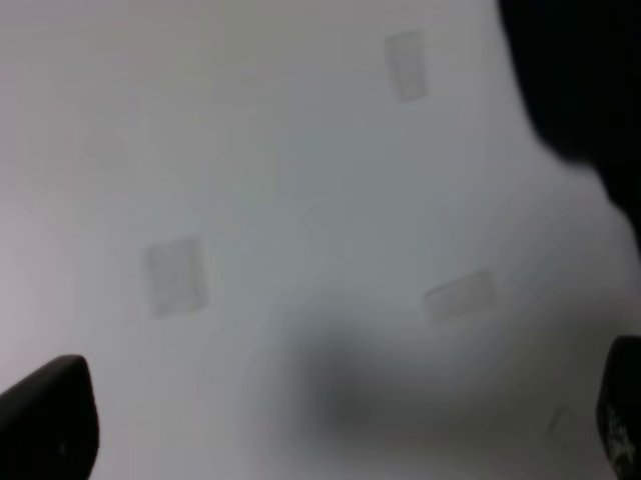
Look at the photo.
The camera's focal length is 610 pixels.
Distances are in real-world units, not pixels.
- dist the spot at x=485, y=417 to the spot at x=331, y=182? Reply in plain English.
- 12.1 centimeters
- So how far is the spot at x=455, y=114 from the spot at x=538, y=115? Reply in plain English.
- Straight line: 3.9 centimeters.
- distance camera the spot at x=271, y=166
Reply in plain English.
- Maybe 26.4 centimeters.
- How far away does the spot at x=331, y=182 sit from the point where this was shot? Reply in plain English.
- I'd estimate 26.6 centimeters.
- Please tell me the depth of the spot at x=485, y=417 as seen from the camera. Reply in plain English.
- Around 26.4 centimeters.
- How far away does the spot at x=538, y=115 sit from the point where this was shot? Reply in plain English.
- Roughly 28.1 centimeters.
